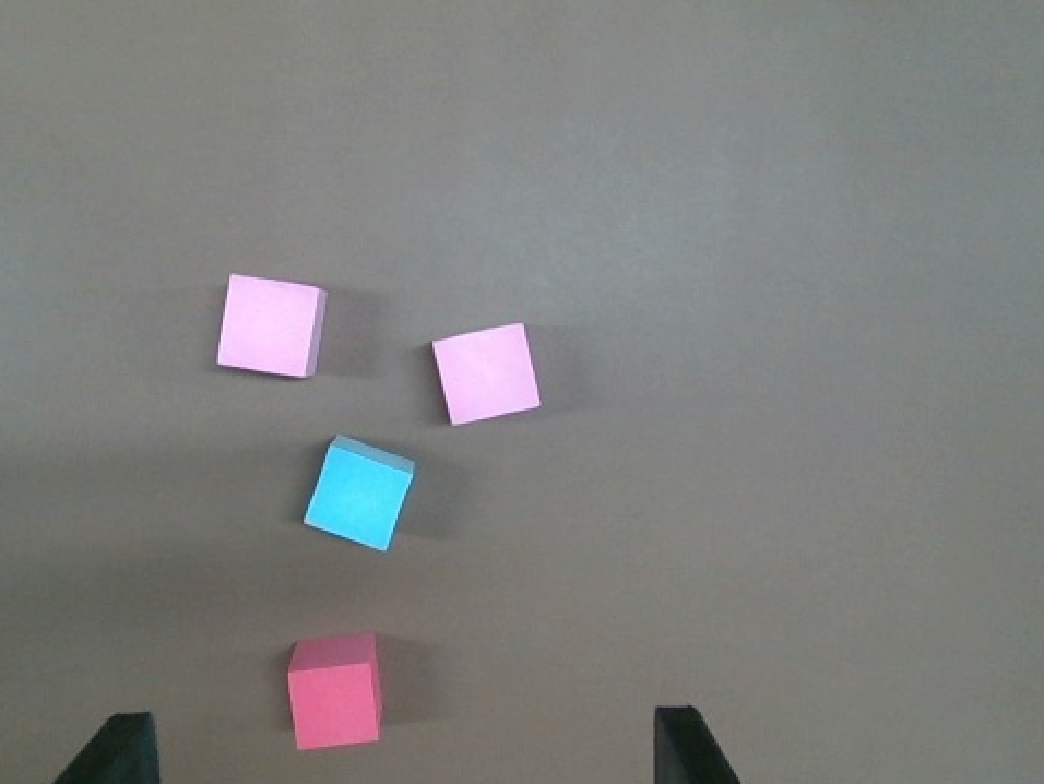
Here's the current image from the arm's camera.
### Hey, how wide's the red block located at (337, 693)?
6.6 centimeters

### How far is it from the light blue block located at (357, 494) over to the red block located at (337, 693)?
14.1 centimeters

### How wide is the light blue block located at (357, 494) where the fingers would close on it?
6.3 centimeters

